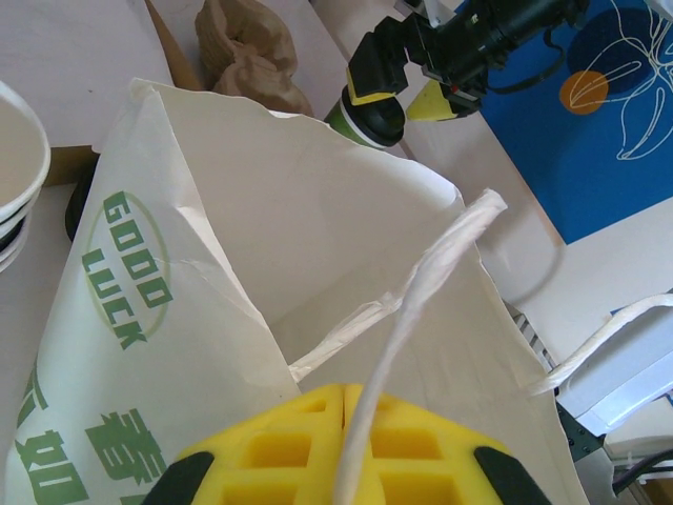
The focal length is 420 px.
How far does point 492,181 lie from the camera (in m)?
0.707

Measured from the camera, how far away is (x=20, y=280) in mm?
281

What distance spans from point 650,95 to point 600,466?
0.573 meters

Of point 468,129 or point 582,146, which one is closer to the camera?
point 582,146

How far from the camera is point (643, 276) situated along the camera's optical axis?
24.13 inches

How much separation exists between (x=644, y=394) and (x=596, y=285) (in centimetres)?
35.0

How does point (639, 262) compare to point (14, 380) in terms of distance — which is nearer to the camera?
point (14, 380)

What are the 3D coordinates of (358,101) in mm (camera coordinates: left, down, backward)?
(-21, -150, -411)

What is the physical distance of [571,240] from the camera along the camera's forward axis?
0.658 m

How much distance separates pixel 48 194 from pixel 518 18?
1.307ft

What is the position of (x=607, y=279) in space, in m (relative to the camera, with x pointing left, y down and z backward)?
(-0.424, 0.043, -0.643)

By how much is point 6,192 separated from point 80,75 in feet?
0.789

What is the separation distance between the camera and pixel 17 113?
180 millimetres

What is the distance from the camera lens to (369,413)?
0.241 feet

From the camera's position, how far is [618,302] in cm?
64.1

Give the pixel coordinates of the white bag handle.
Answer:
(421, 305)

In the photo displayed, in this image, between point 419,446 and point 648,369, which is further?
point 648,369

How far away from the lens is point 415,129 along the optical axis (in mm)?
764
